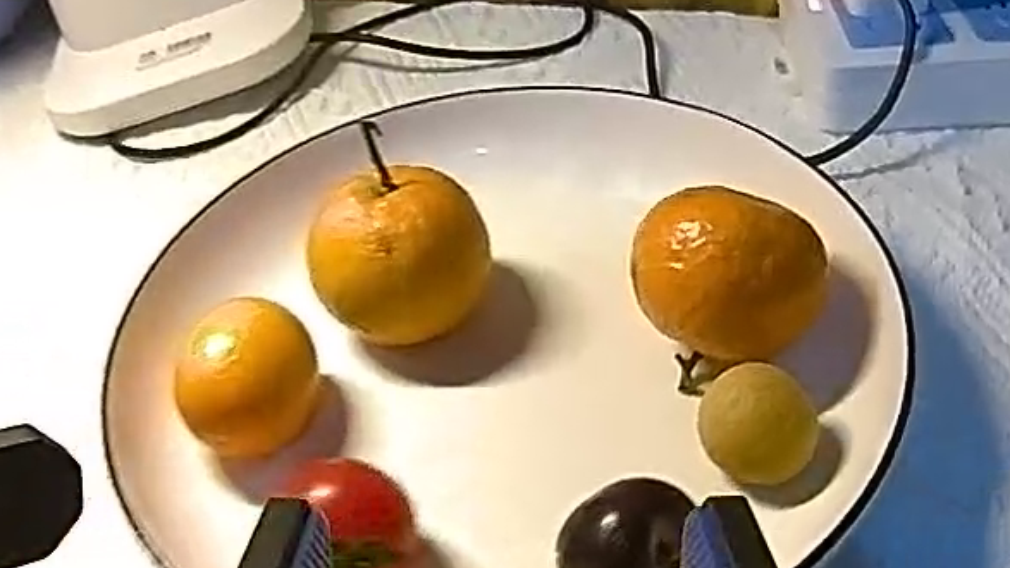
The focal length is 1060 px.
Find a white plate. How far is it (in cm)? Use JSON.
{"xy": [570, 307], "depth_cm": 25.7}
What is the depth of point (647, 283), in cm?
22.7
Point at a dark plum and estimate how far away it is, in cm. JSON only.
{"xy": [627, 530], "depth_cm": 18.2}
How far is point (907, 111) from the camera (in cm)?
30.0
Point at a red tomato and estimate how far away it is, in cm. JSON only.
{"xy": [357, 525], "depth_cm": 18.9}
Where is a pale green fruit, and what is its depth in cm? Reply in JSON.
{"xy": [757, 422], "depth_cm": 20.2}
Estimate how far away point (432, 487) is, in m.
0.22
